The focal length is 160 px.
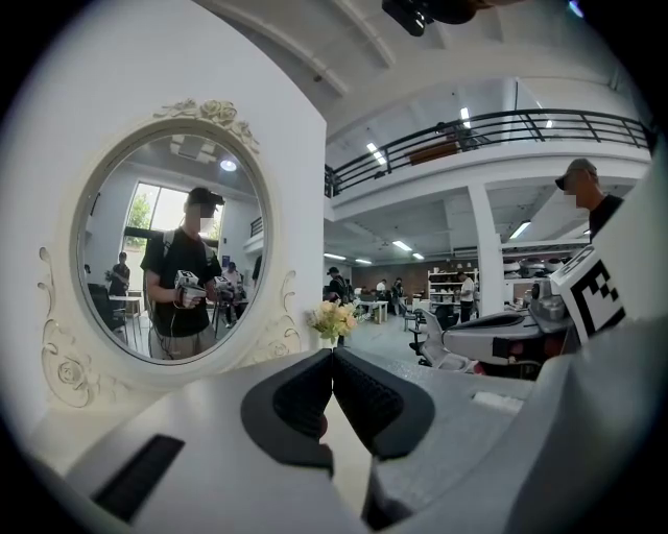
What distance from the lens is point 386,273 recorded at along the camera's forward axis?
4.950 meters

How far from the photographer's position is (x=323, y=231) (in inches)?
24.70

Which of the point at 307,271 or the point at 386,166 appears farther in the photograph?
the point at 386,166

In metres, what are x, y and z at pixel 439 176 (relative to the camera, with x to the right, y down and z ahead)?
(1.436, -1.231, 1.726)

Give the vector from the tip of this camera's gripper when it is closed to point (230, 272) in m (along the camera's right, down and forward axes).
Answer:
(-0.253, -0.041, 0.226)

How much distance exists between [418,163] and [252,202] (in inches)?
113.59

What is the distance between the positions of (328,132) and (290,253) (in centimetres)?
442.6

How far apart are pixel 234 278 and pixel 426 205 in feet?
9.915

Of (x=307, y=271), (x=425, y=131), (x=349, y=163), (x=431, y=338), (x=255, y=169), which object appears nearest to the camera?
(x=255, y=169)

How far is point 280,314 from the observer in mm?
406

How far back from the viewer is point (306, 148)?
0.547 meters

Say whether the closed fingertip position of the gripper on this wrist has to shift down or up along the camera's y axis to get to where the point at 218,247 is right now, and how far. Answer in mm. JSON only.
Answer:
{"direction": "up", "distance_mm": 100}

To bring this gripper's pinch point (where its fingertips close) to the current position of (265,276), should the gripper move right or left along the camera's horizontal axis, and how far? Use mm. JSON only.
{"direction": "left", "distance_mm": 183}

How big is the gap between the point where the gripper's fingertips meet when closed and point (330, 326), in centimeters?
36.6

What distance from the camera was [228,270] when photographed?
1.091ft

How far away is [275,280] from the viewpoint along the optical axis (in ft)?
1.300

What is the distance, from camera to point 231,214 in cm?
34.1

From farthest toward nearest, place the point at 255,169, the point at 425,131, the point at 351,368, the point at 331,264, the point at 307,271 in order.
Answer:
1. the point at 331,264
2. the point at 425,131
3. the point at 307,271
4. the point at 255,169
5. the point at 351,368

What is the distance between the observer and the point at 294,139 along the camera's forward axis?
1.610ft

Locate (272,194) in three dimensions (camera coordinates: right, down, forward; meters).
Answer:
(-0.169, -0.204, 0.402)

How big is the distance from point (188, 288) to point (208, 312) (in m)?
0.068

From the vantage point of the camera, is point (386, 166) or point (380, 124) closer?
point (386, 166)

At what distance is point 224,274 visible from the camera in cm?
32.6

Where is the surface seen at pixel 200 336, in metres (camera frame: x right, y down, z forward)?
(-0.290, 0.151, 0.270)

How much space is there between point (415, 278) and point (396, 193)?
3638 millimetres

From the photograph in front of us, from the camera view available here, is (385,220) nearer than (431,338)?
No

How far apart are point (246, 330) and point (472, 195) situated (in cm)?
243.9
